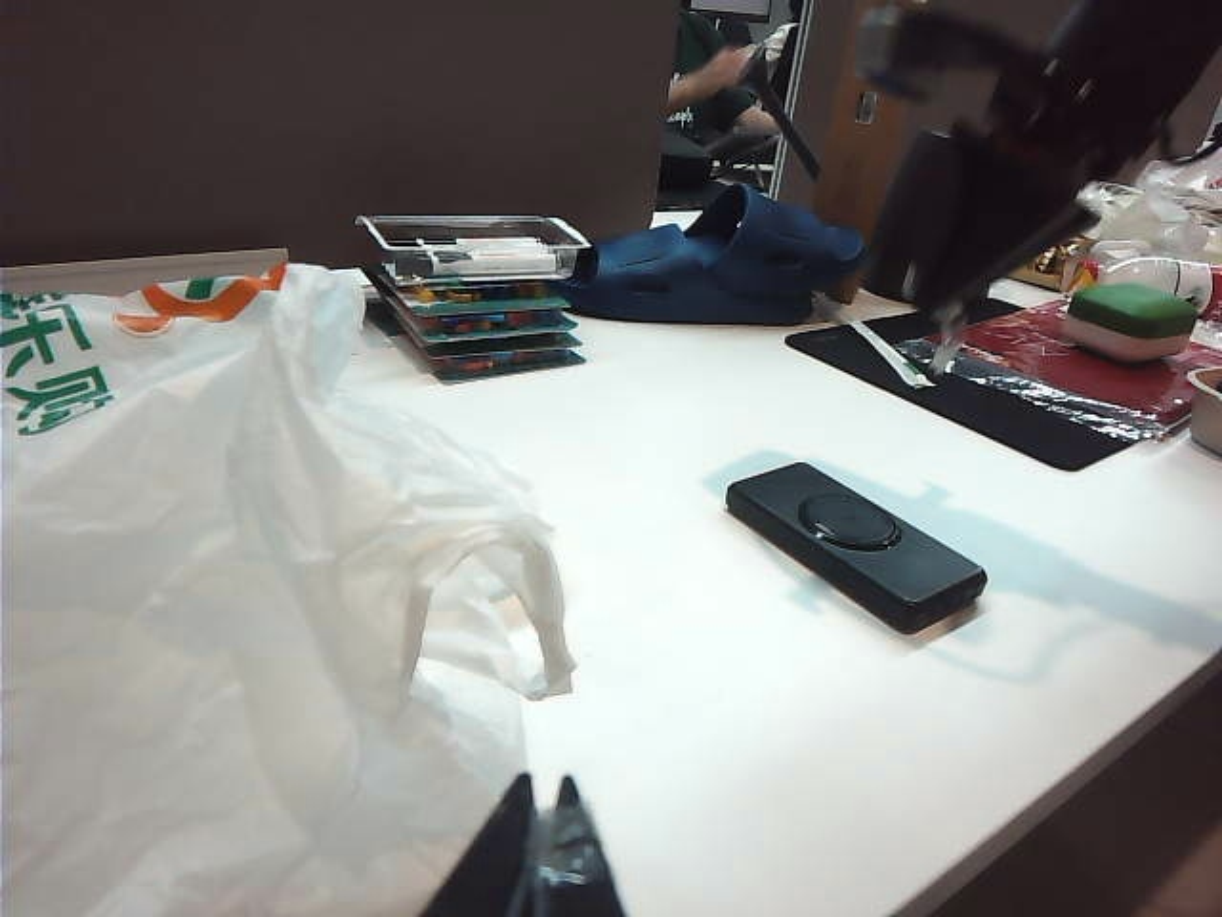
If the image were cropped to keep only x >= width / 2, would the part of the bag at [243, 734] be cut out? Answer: yes
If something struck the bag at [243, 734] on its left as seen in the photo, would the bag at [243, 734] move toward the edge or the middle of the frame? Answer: the middle
